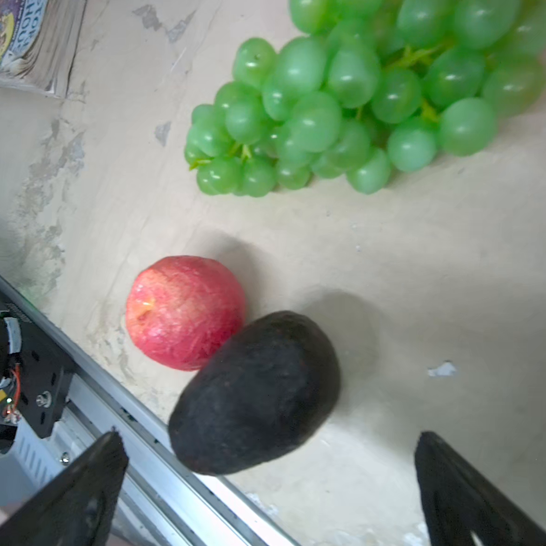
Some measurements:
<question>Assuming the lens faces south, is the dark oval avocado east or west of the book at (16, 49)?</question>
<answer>west</answer>
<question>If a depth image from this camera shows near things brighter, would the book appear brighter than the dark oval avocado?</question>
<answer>no</answer>
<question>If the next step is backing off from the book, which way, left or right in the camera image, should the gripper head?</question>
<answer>right</answer>
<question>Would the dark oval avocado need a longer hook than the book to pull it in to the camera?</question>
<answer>no</answer>
